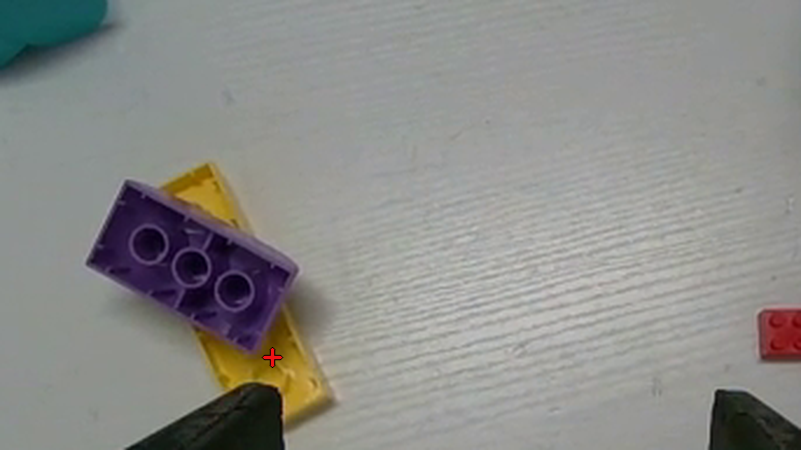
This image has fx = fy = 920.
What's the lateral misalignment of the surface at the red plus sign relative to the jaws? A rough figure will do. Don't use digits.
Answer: three inches to the left
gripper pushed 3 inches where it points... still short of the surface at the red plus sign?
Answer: yes
